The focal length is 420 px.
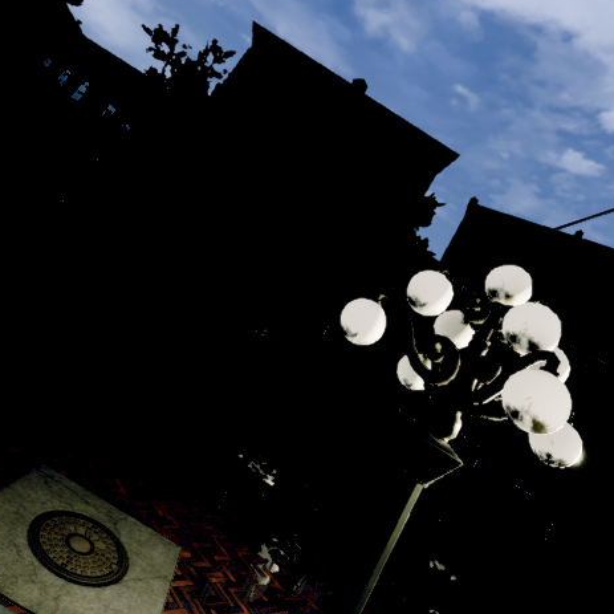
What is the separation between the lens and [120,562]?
185 inches

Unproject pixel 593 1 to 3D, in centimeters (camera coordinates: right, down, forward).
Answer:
(5177, -5550, 7210)

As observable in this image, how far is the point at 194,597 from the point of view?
497 centimetres

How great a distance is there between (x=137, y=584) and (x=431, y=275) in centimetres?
441

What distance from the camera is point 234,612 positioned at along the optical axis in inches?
203

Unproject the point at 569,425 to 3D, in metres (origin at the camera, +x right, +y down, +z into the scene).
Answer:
(1.44, 0.62, 2.42)

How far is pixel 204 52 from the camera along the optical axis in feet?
41.6

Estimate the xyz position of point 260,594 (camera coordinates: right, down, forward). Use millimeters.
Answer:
(-598, 3615, 5821)

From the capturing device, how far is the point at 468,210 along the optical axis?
22028 mm

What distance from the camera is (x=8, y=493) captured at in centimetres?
460

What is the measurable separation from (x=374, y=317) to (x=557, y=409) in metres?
0.89

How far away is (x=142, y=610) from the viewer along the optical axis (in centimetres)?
429

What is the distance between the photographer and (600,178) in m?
77.9

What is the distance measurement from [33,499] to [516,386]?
5.14 m

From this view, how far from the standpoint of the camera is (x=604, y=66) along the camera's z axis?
244ft

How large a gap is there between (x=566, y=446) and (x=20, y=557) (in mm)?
4472

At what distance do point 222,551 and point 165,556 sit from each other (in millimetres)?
1162
